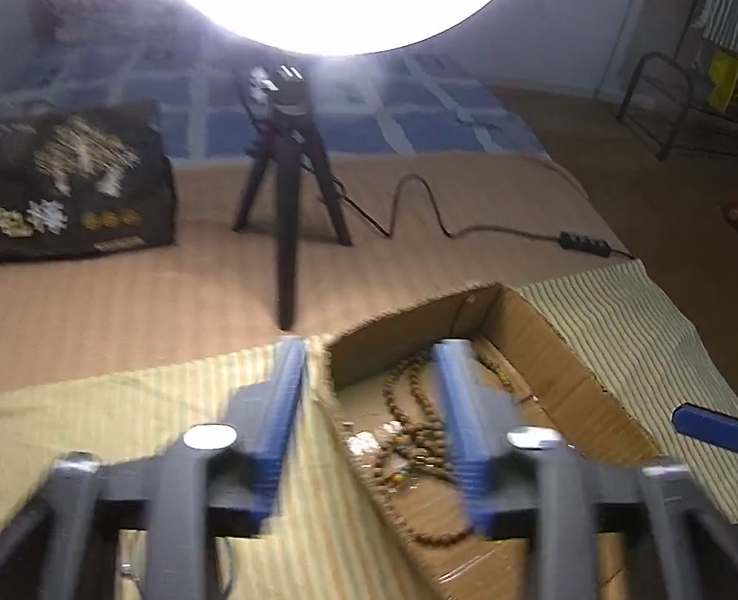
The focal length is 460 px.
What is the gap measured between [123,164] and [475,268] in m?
0.35

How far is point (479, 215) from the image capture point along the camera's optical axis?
0.52m

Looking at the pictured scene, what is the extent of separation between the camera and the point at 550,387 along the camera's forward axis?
33.7 cm

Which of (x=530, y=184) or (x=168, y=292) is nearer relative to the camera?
(x=168, y=292)

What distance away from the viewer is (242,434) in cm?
8.3

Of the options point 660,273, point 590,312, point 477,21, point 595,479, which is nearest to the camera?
point 595,479

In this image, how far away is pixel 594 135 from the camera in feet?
5.02

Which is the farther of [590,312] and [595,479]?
[590,312]

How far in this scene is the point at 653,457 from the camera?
0.27 metres

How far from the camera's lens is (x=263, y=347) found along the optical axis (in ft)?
1.16

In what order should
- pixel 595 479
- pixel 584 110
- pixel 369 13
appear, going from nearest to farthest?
pixel 595 479 < pixel 369 13 < pixel 584 110

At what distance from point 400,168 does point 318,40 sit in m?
0.31

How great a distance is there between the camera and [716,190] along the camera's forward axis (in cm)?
144.8

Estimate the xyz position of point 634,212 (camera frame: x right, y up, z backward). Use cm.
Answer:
(81.4, 24.1, -121.3)

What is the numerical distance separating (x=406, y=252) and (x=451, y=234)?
6.2 cm

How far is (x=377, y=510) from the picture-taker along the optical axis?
284 mm

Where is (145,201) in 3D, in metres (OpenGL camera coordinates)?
(-0.197, 0.081, -0.363)

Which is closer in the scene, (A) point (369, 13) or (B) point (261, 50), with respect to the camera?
(A) point (369, 13)

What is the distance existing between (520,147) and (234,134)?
44.0cm

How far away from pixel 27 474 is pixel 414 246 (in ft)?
1.35

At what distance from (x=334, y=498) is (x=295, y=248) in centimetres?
19.1

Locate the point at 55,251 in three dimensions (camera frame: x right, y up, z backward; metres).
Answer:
(-0.300, 0.036, -0.362)

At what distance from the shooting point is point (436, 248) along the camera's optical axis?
0.47 meters
